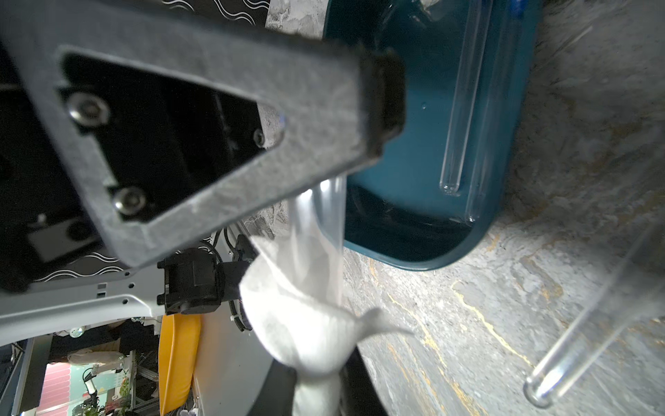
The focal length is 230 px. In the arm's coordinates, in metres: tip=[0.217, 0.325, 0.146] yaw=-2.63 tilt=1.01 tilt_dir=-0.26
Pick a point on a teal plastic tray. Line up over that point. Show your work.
Teal plastic tray: at (423, 201)
Spot straight below the gripper: (455, 294)
Offset right in the image ~ -0.018 m
Offset up in the image ~ 0.071 m
Image right, in the arm's axes = (cos(yaw), sin(yaw)) = (cos(-2.63), sin(-2.63)) = (-0.872, -0.490)
Image up, in the arm's axes = (-sin(yaw), cos(yaw)) = (0.490, -0.872)
Move = offset right * image right + offset up * image up = -0.018 * (-0.872, -0.490) + 0.071 * (0.490, -0.872) = (0.050, -0.053) m
New position = tip + move = (0.217, 0.325) + (0.050, -0.053) = (0.267, 0.272) m
Length of the move = sqrt(0.050**2 + (-0.053)**2) = 0.073 m
Lined up to begin with (within 0.02 m)? 0.073 >= 0.02, so no
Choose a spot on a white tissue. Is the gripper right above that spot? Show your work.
White tissue: at (308, 331)
Spot straight below the gripper: (455, 294)
Offset right in the image ~ 0.016 m (measured in the arm's xy plane; from this camera angle, the point appears left of the landing spot)
Offset up in the image ~ 0.010 m (measured in the arm's xy plane; from this camera angle, the point appears below the landing spot)
Image right, in the arm's axes = (cos(yaw), sin(yaw)) = (cos(-2.63), sin(-2.63)) = (-0.872, -0.490)
Image up, in the arm's axes = (-sin(yaw), cos(yaw)) = (0.490, -0.872)
Move = offset right * image right + offset up * image up = 0.016 * (-0.872, -0.490) + 0.010 * (0.490, -0.872) = (-0.009, -0.017) m
New position = tip + move = (0.217, 0.325) + (-0.009, -0.017) = (0.208, 0.308) m
Length of the move = sqrt((-0.009)**2 + (-0.017)**2) = 0.019 m
Lined up (within 0.02 m)? 0.019 < 0.02, so yes
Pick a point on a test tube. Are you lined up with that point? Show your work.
Test tube: at (552, 382)
Spot straight below the gripper: (455, 294)
Offset right in the image ~ 0.051 m
Offset up in the image ~ -0.040 m
Image right, in the arm's axes = (cos(yaw), sin(yaw)) = (cos(-2.63), sin(-2.63)) = (-0.872, -0.490)
Image up, in the arm's axes = (-sin(yaw), cos(yaw)) = (0.490, -0.872)
Move = offset right * image right + offset up * image up = 0.051 * (-0.872, -0.490) + (-0.040) * (0.490, -0.872) = (-0.064, 0.010) m
New position = tip + move = (0.217, 0.325) + (-0.064, 0.010) = (0.153, 0.335) m
Length of the move = sqrt((-0.064)**2 + 0.010**2) = 0.065 m
Lined up (within 0.02 m)? 0.065 >= 0.02, so no
